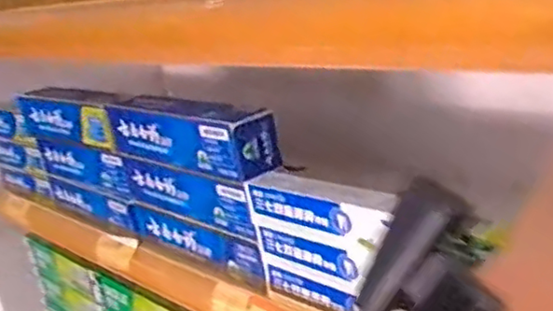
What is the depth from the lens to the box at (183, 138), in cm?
61.5
